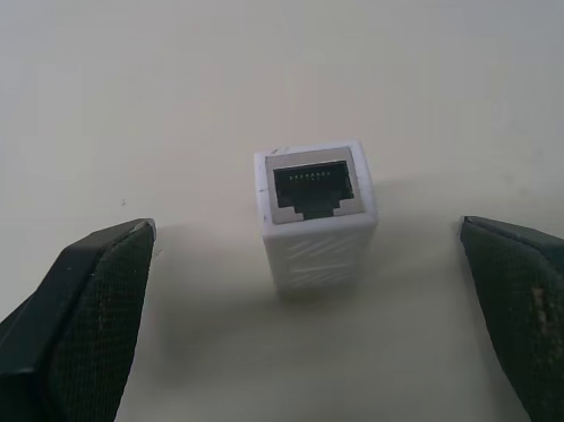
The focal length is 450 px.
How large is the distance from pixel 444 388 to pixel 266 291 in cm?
4.1

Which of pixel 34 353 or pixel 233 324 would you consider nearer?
pixel 34 353

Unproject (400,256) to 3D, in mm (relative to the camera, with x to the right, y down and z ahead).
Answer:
(27, 10, 103)

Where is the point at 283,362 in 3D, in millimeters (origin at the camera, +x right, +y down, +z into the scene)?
(0, 31, 92)

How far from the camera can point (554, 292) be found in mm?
68

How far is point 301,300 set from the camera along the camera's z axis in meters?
0.099

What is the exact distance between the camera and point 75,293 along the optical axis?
6.5 cm

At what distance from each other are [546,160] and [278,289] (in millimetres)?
76

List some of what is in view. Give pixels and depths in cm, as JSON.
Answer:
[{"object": "white coupler", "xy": [315, 215], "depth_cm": 7.9}]

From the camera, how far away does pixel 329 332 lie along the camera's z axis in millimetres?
96

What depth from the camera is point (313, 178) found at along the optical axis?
82 millimetres

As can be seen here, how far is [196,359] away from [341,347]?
0.030m

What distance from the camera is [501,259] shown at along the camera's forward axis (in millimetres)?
84

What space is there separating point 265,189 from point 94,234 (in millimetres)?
34

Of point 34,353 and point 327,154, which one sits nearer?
point 34,353

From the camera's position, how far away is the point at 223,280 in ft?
0.331

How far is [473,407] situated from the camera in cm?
8.9
